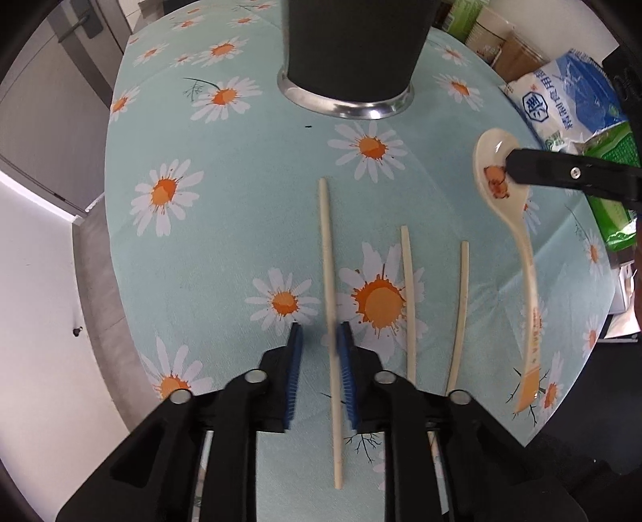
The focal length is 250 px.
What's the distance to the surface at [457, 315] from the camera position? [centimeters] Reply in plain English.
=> The camera sees the surface at [457, 315] at a depth of 13.5 centimeters.
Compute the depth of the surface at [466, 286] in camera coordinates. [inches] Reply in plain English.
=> Seen from the camera, the surface at [466, 286] lies at a depth of 5.4 inches.
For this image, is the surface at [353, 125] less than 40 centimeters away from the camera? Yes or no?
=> yes
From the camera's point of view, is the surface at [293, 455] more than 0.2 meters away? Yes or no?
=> no
